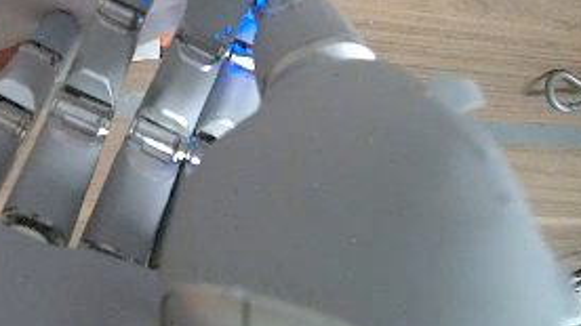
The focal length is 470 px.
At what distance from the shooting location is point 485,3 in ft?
0.902

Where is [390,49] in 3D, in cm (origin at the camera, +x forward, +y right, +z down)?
(27.4, 4.9, -5.6)

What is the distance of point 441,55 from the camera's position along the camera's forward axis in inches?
11.54

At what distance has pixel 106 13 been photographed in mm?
117

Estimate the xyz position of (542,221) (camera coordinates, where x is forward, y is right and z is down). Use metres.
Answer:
(0.520, 0.214, 0.048)

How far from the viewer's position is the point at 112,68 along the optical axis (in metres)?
0.115

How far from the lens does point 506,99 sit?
349mm

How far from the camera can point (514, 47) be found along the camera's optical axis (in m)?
0.310

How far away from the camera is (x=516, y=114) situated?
0.365 metres

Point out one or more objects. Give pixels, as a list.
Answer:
- key ring (569, 87)

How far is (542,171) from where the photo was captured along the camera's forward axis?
44.2 cm
